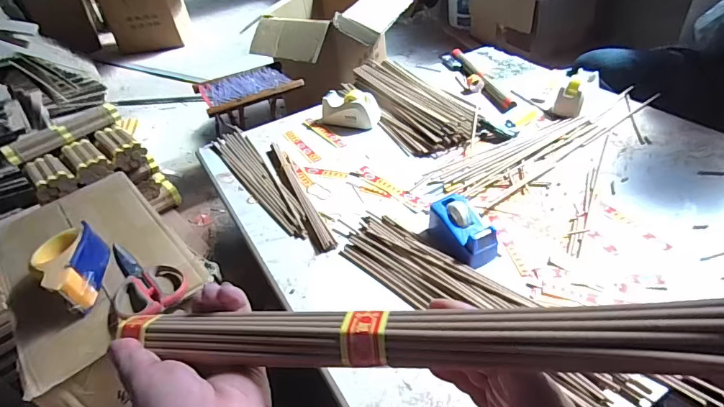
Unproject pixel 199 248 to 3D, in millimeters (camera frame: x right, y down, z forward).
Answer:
(-464, 129, 1226)

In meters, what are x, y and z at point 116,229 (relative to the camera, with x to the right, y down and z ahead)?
(-0.429, 0.045, 0.749)

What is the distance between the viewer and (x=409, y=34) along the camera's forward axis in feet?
7.919

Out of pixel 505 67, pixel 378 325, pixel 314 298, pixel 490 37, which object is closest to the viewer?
pixel 378 325

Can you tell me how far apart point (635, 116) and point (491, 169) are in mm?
331

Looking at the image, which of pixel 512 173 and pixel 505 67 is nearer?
pixel 512 173

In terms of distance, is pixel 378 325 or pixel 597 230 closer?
pixel 378 325

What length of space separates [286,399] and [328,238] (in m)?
0.363

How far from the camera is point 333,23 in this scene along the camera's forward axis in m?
1.474

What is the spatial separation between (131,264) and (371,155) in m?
0.439

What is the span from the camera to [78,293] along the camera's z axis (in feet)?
1.922

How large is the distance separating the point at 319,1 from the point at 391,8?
1.276ft

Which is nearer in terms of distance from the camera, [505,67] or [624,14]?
[505,67]

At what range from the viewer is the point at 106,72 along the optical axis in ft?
7.869

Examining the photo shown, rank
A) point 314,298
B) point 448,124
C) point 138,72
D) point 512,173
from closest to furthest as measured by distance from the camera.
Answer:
point 314,298
point 512,173
point 448,124
point 138,72

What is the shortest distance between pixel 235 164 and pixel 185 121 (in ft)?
4.327

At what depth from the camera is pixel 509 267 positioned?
565 mm

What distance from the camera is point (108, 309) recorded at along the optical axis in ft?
2.019

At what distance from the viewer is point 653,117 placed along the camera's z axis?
0.804 m

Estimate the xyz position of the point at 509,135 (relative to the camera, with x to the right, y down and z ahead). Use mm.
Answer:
(269, -124, 779)

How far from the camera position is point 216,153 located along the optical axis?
84.1 centimetres

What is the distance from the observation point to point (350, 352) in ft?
0.749

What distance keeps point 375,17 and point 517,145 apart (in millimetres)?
981
